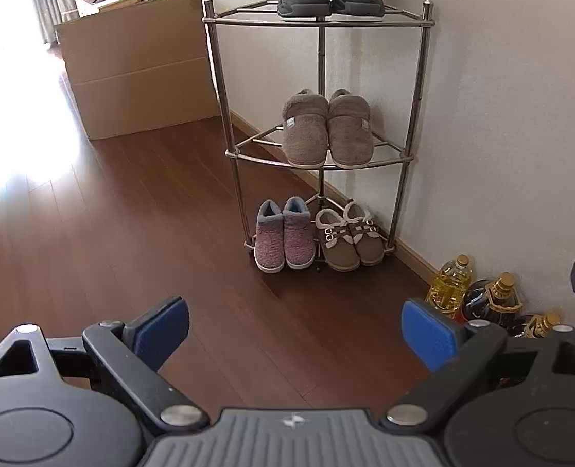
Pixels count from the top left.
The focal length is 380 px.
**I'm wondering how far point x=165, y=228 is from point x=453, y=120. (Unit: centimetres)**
Roughly 116.5 centimetres

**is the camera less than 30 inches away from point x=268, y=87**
Nope

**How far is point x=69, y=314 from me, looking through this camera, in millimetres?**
Roughly 1271 millimetres

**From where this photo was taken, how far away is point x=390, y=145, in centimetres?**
Roughly 106.0 centimetres

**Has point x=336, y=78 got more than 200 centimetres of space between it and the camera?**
Nope

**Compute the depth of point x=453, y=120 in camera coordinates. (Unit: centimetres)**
Roughly 85.1 centimetres

